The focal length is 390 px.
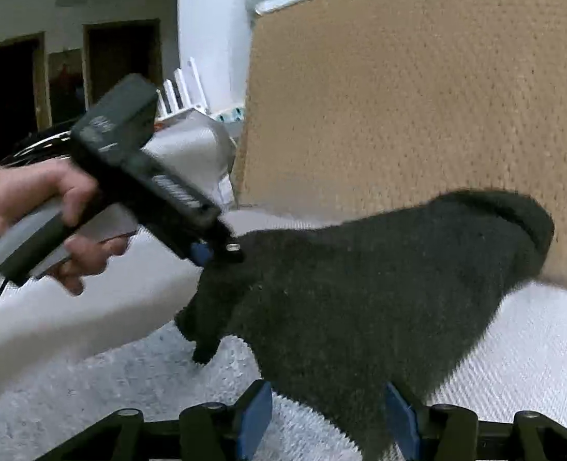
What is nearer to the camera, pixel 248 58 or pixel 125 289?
pixel 125 289

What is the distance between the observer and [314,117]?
2.039 feet

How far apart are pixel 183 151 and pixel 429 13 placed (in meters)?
0.479

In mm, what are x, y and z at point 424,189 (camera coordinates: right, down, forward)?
(183, -59, 481)

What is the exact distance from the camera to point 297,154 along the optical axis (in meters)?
0.657

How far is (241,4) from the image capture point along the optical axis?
78.3 centimetres

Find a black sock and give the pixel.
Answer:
[370,296]

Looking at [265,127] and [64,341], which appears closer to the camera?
[64,341]

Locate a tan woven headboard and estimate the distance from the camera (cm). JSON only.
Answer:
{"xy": [509, 115], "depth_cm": 38.5}

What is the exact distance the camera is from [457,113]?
1.433ft

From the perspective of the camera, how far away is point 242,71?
823 millimetres

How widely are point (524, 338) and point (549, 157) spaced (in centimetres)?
22.2

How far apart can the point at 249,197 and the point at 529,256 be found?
53.6cm

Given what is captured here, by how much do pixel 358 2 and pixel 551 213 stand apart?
0.433 meters

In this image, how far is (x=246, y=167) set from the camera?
759mm

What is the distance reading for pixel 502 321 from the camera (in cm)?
29.3

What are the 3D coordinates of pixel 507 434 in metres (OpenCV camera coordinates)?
(0.053, 0.048, 0.071)

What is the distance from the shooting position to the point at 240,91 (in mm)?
838
